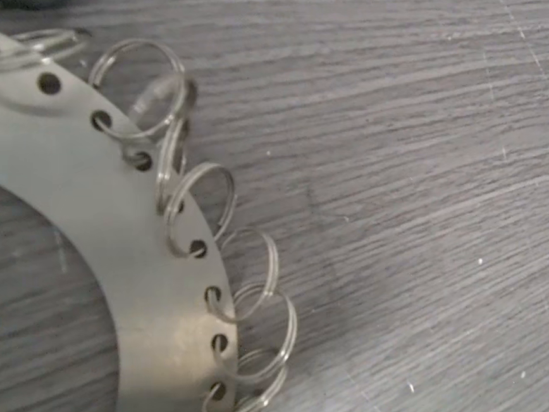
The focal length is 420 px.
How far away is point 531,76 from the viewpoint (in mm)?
162

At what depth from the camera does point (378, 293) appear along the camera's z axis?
12.9cm

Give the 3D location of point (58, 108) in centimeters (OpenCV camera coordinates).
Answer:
(-4.7, -2.0, 10.8)

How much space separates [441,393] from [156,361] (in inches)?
3.61

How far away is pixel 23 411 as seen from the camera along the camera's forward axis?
9.8 centimetres

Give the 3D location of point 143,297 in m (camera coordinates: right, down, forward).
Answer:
(-0.030, 0.021, 0.108)

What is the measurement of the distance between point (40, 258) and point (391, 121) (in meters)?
0.10

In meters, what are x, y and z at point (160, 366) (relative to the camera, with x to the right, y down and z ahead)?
(-0.027, 0.037, 0.107)

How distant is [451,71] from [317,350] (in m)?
0.10

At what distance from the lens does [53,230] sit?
0.10 metres

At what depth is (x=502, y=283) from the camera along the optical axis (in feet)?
0.48

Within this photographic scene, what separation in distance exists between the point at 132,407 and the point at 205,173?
0.184 feet

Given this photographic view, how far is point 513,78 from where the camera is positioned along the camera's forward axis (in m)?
0.16

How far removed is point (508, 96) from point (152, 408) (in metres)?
0.16

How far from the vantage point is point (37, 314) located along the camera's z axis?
10.1 cm

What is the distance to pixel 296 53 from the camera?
0.424 feet

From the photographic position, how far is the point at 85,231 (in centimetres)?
10.6

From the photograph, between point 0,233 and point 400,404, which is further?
point 400,404

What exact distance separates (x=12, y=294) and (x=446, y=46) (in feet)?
0.47

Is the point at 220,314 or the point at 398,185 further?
the point at 398,185
